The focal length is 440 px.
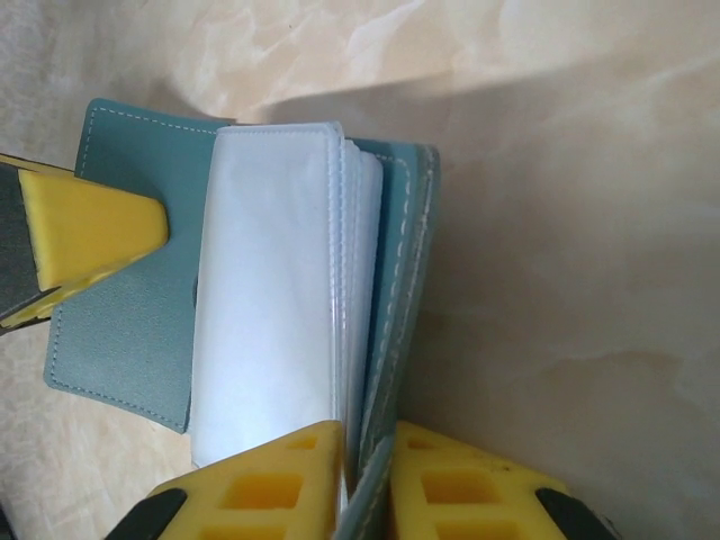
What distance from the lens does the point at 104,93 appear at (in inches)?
8.23

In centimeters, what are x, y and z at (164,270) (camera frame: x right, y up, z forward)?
(-6.5, 0.1, 14.7)

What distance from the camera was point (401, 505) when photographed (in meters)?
0.062

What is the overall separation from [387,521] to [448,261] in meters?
0.047

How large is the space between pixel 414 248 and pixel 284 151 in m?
0.037

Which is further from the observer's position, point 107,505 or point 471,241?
point 107,505

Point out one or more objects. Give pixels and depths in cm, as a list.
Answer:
- wallet (281, 293): 10.0 cm

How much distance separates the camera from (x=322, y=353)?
0.305ft

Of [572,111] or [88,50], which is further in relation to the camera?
[88,50]

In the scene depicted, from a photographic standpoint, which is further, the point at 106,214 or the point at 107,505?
the point at 107,505

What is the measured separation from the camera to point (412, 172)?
0.079 meters

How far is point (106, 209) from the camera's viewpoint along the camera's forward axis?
13.4 centimetres

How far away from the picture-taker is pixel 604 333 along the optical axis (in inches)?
2.67

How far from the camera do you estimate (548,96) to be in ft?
0.239

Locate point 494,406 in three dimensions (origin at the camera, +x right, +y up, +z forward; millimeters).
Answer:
(24, -24, 80)

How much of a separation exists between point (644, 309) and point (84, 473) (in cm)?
27.9

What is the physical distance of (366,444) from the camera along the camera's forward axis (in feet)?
0.275

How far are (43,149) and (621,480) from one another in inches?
13.58
